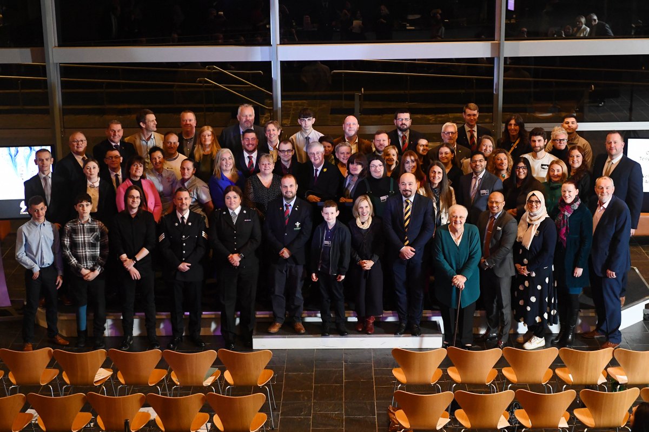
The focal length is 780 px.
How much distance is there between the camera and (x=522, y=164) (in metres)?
8.33

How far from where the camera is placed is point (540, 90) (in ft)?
36.8

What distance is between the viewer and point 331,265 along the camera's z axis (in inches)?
324

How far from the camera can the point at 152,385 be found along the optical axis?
24.4ft

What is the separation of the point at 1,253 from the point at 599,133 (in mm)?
8921

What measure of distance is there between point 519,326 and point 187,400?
419 cm

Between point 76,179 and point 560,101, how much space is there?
6.74 meters

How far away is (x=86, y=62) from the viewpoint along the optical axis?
33.6ft

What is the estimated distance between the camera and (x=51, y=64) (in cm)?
1016

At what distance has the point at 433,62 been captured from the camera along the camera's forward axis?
34.9ft

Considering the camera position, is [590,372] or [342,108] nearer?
[590,372]

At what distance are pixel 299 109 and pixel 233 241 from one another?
308 centimetres

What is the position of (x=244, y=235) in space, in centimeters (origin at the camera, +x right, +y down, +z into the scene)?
(-84, 21, 824)

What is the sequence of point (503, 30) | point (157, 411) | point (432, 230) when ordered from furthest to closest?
point (503, 30)
point (432, 230)
point (157, 411)

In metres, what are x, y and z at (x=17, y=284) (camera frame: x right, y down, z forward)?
(-3.92, 0.88, 10.02)

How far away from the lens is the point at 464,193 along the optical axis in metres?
8.50

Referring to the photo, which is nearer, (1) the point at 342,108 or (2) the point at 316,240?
(2) the point at 316,240

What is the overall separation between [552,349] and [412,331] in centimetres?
191

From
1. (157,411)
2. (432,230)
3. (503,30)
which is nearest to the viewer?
(157,411)

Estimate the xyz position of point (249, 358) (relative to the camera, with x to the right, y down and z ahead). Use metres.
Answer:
(-0.65, 1.24, 6.84)

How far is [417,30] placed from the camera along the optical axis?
10.3m

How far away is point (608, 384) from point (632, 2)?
571cm
